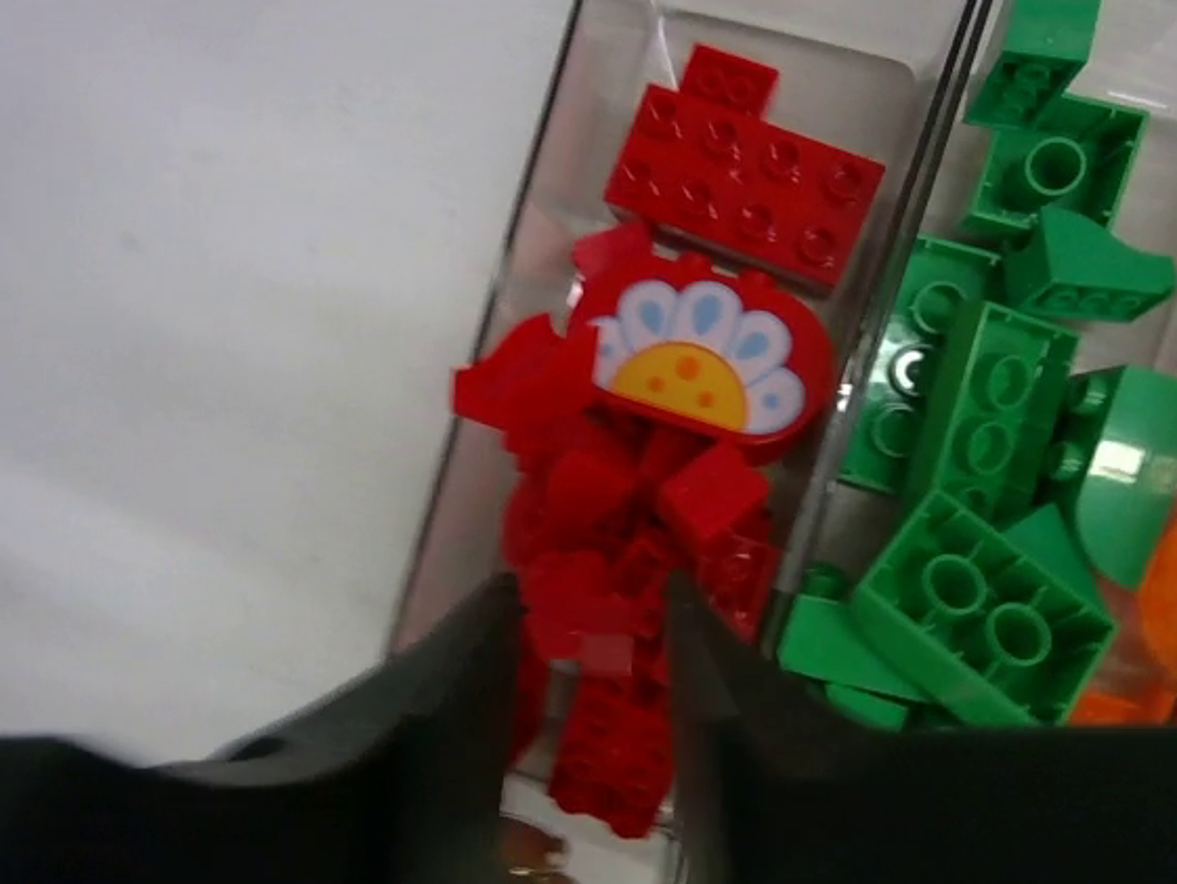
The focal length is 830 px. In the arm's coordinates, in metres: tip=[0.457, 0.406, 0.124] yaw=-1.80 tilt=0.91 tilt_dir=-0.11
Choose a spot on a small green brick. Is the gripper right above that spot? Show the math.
Small green brick: at (949, 276)
Spot straight below the gripper: (628, 568)
Gap right in the picture: about 0.078 m
Gap up in the picture: about 0.071 m
Picture right, in the arm's axes = (cos(yaw), sin(yaw)) = (cos(-1.80), sin(-1.80)) = (-0.227, -0.974)
Picture up, in the arm's axes = (-sin(yaw), cos(yaw)) = (0.974, -0.227)
Move = gap right * picture right + gap up * picture up = 0.078 * (-0.227, -0.974) + 0.071 * (0.974, -0.227) = (0.051, -0.092) m
Goal = tip + move = (0.457, 0.406) + (0.051, -0.092) = (0.508, 0.314) m
Distance to move = sqrt(0.051^2 + (-0.092)^2) = 0.105 m
Lined up (within 0.02 m)? 0.105 >= 0.02, so no
